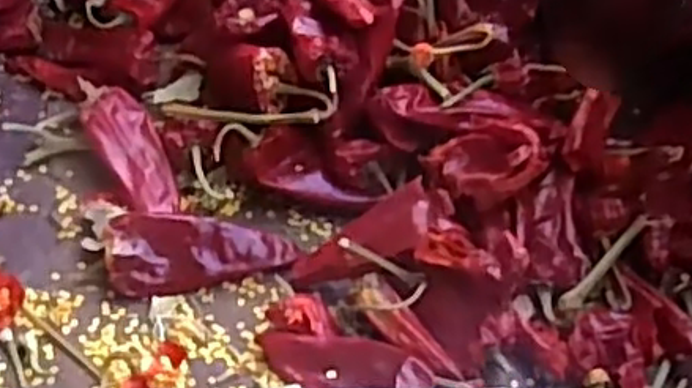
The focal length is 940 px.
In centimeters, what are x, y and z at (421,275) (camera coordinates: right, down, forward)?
(3.4, 3.6, 42.6)

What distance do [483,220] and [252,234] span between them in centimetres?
10.7

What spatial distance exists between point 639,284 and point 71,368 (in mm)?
259

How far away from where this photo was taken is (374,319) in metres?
0.42

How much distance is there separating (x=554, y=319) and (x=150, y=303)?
0.18 metres

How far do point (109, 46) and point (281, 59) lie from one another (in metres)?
0.10

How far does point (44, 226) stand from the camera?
45.4 cm

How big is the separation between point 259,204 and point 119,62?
11.0cm

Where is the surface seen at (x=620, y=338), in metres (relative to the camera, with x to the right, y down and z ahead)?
(0.117, 0.062, 0.411)

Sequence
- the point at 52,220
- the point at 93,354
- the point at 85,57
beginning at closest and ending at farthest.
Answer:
the point at 93,354 → the point at 52,220 → the point at 85,57

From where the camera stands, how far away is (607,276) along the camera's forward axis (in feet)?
1.47

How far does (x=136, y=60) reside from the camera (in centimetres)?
49.0

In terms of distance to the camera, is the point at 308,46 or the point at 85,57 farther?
the point at 85,57

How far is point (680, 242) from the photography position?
465mm

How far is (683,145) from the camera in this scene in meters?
0.47

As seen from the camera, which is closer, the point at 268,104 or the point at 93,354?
the point at 93,354

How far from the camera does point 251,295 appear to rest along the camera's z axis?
1.437ft

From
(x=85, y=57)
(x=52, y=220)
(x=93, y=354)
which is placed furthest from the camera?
(x=85, y=57)

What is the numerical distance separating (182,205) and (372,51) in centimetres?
12.0

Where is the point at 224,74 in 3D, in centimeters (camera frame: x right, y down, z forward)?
(-6.1, -6.0, 47.2)

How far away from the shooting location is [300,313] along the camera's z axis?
420 mm

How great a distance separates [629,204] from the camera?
0.45m

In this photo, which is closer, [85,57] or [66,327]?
[66,327]
